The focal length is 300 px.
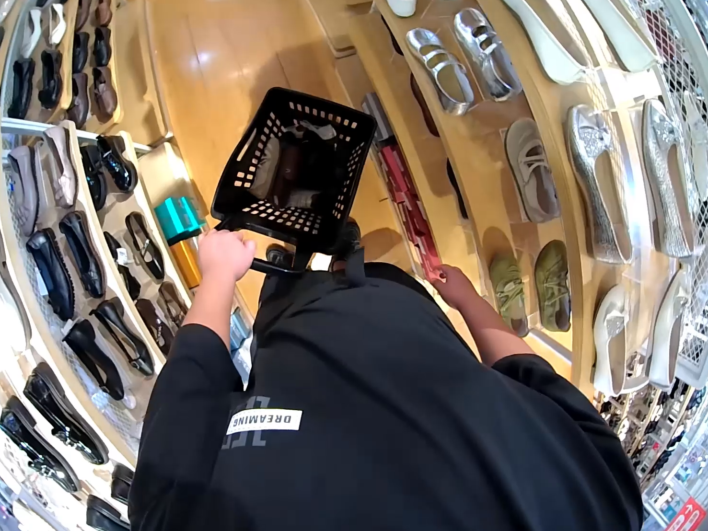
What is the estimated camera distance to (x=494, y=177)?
63.3 centimetres

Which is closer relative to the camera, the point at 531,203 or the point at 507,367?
the point at 507,367

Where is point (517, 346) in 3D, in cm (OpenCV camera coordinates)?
(29.1, 14.3, 45.2)

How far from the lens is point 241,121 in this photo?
121.7cm

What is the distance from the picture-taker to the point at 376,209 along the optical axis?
135.9 centimetres

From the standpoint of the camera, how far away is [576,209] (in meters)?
0.337

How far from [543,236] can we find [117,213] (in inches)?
53.69

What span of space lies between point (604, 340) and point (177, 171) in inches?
61.52

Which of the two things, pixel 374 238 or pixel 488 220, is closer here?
pixel 488 220

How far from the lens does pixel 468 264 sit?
0.993m

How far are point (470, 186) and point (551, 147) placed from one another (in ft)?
1.023

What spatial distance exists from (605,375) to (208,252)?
78.1 cm

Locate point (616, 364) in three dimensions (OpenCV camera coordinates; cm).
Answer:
(50.5, 19.0, 37.2)

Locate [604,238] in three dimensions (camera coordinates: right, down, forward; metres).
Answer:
(0.354, -0.038, 0.303)

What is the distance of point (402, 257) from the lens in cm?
169.3

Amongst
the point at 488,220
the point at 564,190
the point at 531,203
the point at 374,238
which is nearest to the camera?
the point at 564,190

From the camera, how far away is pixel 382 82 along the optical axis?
815 mm

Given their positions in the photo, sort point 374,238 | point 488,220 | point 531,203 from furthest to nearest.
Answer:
point 374,238 → point 488,220 → point 531,203

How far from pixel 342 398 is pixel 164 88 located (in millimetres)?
1618

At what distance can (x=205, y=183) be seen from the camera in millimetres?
1229

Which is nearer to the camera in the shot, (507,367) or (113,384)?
(507,367)

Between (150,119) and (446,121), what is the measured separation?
4.355 ft

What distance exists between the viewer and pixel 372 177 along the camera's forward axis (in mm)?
1367
